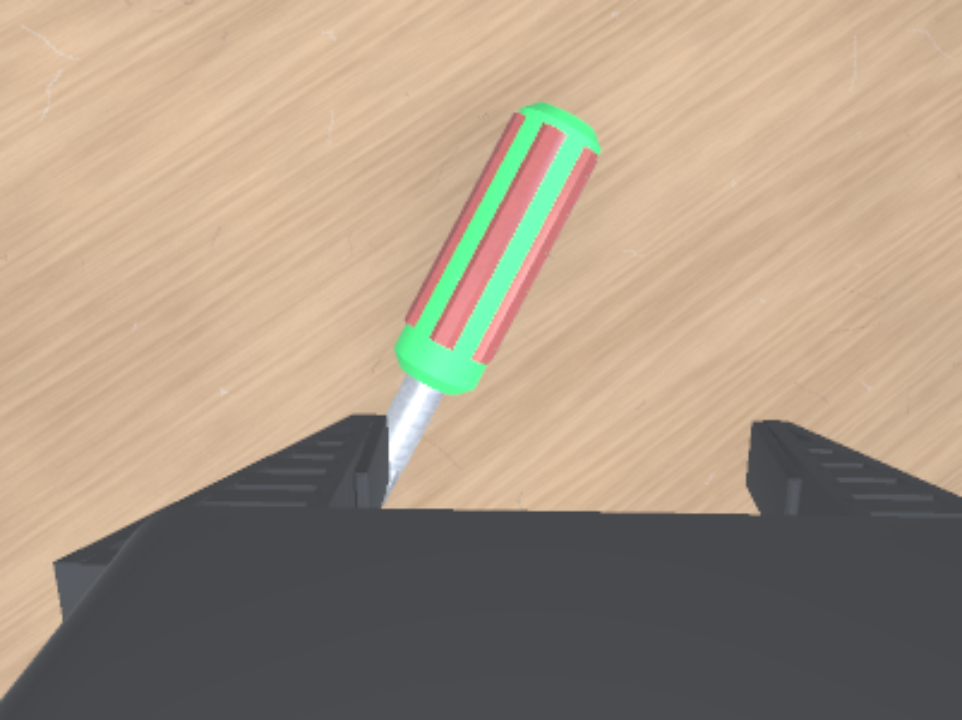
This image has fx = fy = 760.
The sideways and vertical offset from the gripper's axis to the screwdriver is 1.6 cm left and 2.5 cm up.
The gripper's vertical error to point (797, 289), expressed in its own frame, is 0.7 cm up.
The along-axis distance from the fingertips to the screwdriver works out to 3.3 cm.
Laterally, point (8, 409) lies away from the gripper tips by 12.0 cm left.
